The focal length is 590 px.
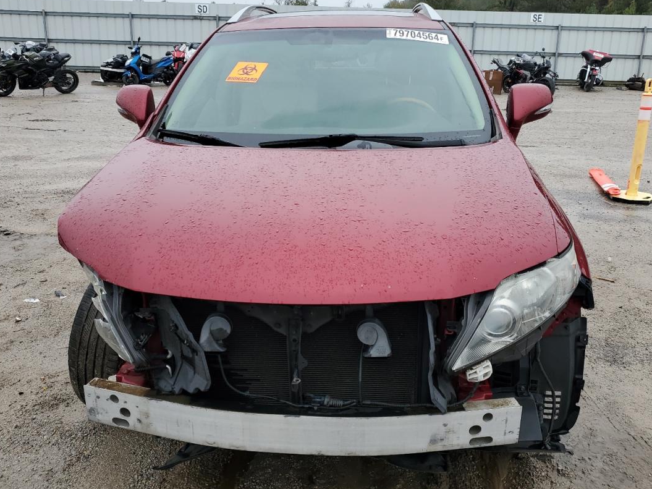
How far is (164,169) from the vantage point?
2.25m

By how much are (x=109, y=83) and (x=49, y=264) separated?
49.8ft

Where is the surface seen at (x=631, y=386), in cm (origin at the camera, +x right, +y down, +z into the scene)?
(147, 68, 287)

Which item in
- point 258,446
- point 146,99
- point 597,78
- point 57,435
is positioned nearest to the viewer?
point 258,446

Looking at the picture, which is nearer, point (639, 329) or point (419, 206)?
point (419, 206)

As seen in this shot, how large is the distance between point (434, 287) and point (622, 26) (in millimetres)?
23348

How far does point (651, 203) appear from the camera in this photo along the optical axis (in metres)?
6.02

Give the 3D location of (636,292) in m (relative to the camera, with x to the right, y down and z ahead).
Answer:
(2.04, 0.32, 3.90)

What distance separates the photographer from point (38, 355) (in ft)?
10.2

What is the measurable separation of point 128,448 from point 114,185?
42.4 inches

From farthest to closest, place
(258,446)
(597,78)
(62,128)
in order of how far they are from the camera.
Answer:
(597,78), (62,128), (258,446)

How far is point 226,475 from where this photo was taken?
88.9 inches

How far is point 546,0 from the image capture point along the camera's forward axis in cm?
5355

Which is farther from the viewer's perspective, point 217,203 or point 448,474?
point 448,474

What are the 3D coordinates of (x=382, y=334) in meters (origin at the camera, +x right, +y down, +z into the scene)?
(0.17, 0.26, 1.75)

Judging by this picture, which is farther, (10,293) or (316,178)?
(10,293)

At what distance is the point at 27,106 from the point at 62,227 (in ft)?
40.8

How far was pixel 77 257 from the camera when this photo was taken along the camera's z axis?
189 cm

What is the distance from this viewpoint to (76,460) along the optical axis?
7.72 feet

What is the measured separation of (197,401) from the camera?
5.97 feet

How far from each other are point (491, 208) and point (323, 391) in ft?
2.57

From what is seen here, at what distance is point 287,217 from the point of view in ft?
5.99

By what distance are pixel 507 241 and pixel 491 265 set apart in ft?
0.39
